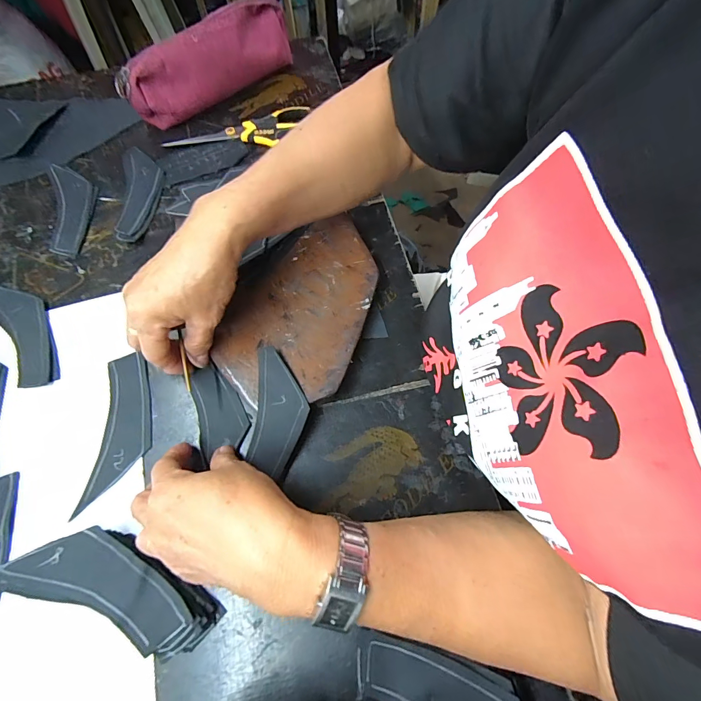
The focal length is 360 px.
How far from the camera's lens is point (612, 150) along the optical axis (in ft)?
0.514

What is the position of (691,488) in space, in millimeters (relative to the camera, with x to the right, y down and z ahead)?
(126, 51, 133)

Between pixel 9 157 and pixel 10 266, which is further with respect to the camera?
pixel 9 157

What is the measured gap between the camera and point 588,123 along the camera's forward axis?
0.162m

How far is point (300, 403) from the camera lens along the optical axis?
0.991 feet

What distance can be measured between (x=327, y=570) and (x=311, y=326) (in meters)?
0.199

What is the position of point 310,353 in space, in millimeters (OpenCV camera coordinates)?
(-35, 2, 321)

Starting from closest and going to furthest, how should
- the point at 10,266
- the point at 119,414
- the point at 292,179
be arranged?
the point at 292,179 → the point at 119,414 → the point at 10,266

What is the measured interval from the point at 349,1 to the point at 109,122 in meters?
1.476

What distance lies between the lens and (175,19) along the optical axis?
1.258 meters

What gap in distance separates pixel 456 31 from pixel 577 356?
8.19 inches

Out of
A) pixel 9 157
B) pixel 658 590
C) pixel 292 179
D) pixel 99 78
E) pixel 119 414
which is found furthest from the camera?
pixel 99 78

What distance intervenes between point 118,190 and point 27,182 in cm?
11.3

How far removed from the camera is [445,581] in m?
0.202

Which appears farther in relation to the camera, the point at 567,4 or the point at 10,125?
the point at 10,125

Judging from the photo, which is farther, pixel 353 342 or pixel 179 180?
pixel 179 180

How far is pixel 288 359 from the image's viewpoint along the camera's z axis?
32.0 cm

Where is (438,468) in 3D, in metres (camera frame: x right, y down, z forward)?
(0.074, 0.099, 0.301)

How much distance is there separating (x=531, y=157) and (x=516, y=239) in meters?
0.041

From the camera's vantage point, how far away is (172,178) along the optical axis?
16.84 inches

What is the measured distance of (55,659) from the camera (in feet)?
1.014

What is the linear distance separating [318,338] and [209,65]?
0.380 meters

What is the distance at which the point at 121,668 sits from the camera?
0.888 feet
